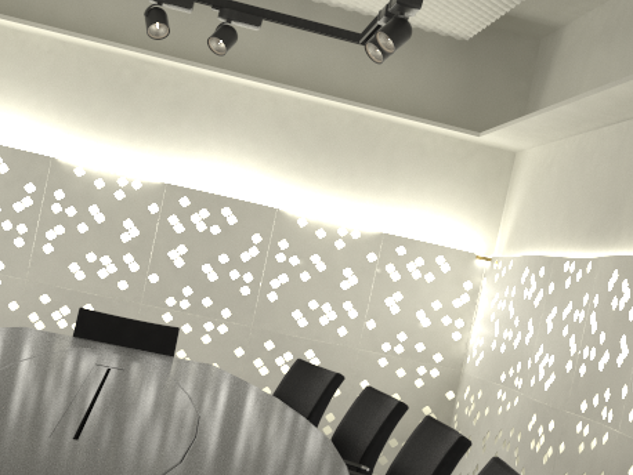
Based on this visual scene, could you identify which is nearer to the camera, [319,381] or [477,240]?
[319,381]

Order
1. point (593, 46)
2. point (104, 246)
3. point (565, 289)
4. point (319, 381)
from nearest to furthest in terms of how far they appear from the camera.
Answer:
1. point (319, 381)
2. point (565, 289)
3. point (593, 46)
4. point (104, 246)

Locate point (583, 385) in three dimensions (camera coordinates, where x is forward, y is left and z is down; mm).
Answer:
(4847, -1075, 595)

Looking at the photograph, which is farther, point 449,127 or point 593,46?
point 449,127

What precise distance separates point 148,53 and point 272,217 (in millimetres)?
1056

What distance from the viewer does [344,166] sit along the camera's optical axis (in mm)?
6811

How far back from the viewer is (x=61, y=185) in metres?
6.49

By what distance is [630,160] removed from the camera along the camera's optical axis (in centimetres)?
509

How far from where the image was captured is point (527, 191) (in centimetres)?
653

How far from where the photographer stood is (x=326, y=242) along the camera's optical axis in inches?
262

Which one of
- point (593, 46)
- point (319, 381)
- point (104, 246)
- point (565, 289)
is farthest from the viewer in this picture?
point (104, 246)

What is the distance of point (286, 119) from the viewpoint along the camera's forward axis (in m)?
6.78

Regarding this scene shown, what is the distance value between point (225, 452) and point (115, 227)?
13.3 ft

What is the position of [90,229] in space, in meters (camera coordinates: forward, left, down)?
(6.50, 1.18, -0.03)

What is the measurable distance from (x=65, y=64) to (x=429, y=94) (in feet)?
6.43

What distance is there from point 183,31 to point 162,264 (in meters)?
1.26

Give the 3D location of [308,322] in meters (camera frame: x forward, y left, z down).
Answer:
(6.61, 0.04, 0.46)

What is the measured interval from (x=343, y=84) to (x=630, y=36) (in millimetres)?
1841

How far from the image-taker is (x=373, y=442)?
3637 mm

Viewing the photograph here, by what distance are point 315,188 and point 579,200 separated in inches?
66.2

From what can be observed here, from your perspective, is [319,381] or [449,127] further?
[449,127]

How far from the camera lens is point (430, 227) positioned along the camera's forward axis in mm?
6865

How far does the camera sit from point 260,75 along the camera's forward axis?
22.2ft
